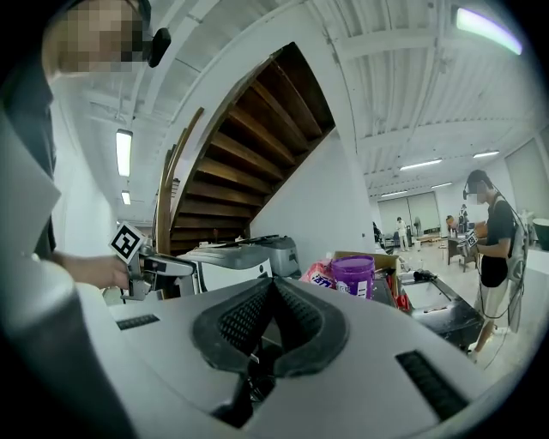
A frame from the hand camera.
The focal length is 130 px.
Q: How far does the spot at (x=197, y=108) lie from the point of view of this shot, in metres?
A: 0.902
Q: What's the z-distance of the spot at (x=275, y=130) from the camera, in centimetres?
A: 123.6
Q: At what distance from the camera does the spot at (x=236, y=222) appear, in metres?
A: 2.136
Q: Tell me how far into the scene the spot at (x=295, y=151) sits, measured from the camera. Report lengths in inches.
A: 65.1
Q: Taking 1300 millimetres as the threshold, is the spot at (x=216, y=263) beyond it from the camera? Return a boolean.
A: False
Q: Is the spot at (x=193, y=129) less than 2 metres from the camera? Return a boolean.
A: True
